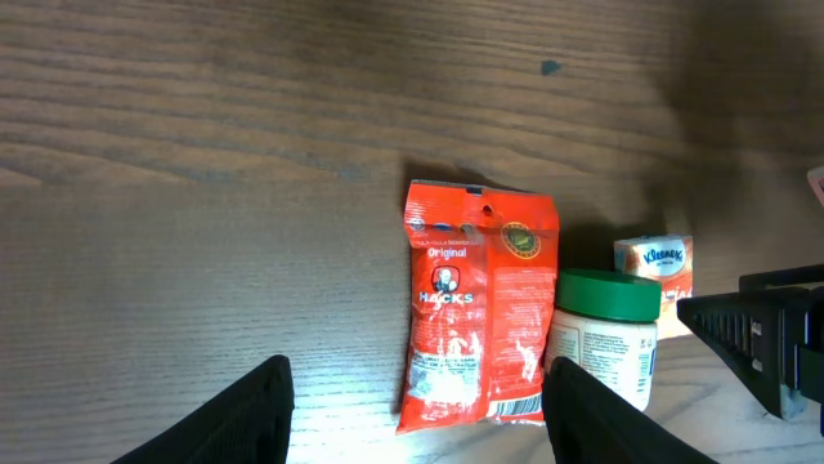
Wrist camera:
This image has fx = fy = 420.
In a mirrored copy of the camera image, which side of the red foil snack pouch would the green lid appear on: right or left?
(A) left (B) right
(A) left
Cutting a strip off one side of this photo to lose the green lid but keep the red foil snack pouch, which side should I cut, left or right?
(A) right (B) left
(A) right
